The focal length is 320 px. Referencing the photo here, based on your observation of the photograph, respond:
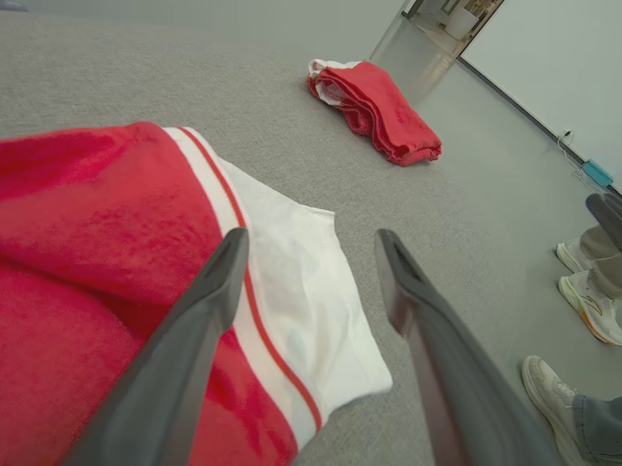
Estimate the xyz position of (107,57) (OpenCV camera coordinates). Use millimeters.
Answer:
(-157, -136, 227)

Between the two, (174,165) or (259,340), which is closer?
(174,165)

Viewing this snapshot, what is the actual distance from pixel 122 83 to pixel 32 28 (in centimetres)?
8.9

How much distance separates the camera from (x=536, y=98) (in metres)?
3.253

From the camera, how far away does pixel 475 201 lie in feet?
1.359

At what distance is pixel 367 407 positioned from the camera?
0.563 ft

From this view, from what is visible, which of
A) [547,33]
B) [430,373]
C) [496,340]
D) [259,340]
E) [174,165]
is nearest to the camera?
[430,373]

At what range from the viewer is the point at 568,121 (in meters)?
3.141

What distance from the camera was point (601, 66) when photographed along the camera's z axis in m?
2.848

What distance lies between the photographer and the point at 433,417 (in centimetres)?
6.6

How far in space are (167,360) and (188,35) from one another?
367mm

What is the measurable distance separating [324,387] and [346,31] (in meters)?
1.004

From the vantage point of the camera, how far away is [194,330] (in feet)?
0.235

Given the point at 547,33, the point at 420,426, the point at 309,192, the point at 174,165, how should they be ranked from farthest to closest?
the point at 547,33
the point at 309,192
the point at 420,426
the point at 174,165

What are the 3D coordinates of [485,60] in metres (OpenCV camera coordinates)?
(1.944, -1.923, 3.426)

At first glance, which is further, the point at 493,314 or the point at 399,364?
the point at 493,314

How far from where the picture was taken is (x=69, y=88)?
18.7 cm

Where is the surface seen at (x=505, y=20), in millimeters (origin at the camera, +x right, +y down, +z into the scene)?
(2002, -2193, 3130)

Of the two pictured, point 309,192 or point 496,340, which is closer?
point 309,192

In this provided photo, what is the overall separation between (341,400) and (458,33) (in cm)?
474.6

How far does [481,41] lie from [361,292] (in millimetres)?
4176

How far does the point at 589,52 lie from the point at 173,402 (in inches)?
167.16

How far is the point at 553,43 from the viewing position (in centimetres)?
300.8
